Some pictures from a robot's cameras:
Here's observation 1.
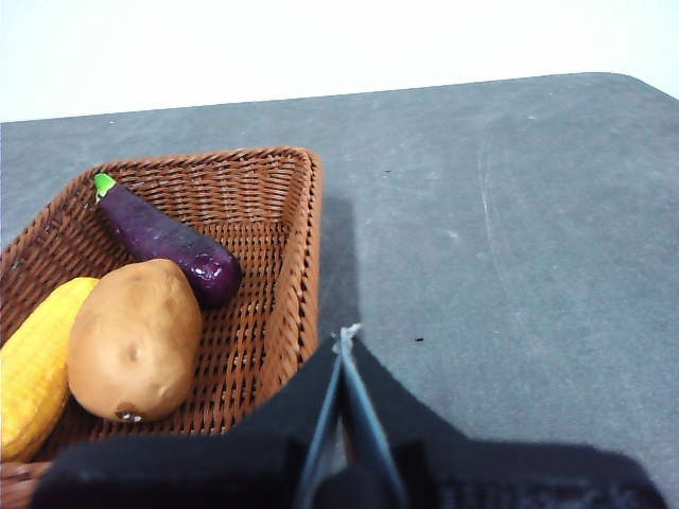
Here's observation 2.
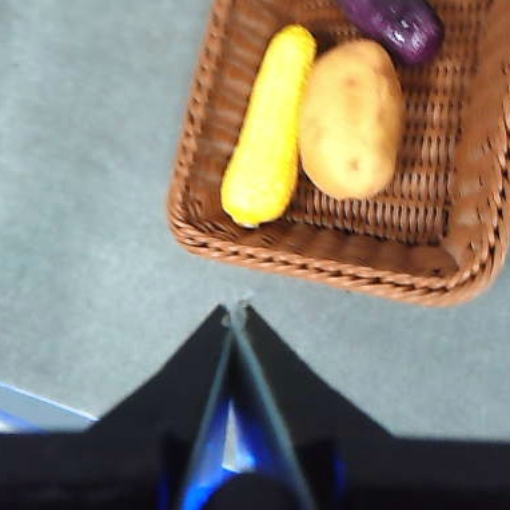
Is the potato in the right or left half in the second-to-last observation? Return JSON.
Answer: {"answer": "left"}
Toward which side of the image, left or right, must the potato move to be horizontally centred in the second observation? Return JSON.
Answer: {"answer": "left"}
